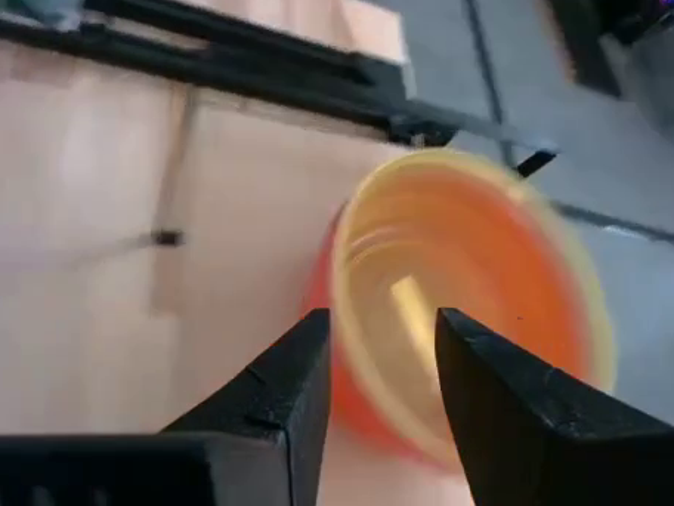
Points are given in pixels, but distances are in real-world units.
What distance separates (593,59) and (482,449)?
9.659 feet

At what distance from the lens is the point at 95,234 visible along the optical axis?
0.305m

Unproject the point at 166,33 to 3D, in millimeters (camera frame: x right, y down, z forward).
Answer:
(-133, -171, 376)

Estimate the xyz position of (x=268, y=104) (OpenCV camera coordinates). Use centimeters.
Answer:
(-5.7, -12.4, 40.2)

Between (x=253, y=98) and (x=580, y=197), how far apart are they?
1.892 meters

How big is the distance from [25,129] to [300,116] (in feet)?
0.656

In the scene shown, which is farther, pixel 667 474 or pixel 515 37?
pixel 515 37

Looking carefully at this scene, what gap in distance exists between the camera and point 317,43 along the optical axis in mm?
432

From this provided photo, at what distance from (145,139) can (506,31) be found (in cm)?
234.4

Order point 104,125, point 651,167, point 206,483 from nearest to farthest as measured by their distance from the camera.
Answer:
1. point 206,483
2. point 104,125
3. point 651,167

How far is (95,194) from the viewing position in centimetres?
31.6

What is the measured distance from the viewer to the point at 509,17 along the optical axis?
7.645 feet

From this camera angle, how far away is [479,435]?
0.264 feet

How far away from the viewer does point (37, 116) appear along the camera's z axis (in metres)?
0.321

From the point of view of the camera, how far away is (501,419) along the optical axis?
0.236ft

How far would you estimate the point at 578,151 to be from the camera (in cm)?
208.5

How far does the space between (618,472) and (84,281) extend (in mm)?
304

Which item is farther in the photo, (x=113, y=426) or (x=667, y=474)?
(x=113, y=426)

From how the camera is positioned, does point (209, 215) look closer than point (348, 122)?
Yes

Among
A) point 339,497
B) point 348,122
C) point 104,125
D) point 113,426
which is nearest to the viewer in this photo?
point 113,426

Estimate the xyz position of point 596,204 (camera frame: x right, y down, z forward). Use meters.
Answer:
(1.084, -0.200, 1.976)

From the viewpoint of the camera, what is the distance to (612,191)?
2.065m

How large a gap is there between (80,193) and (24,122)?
61mm
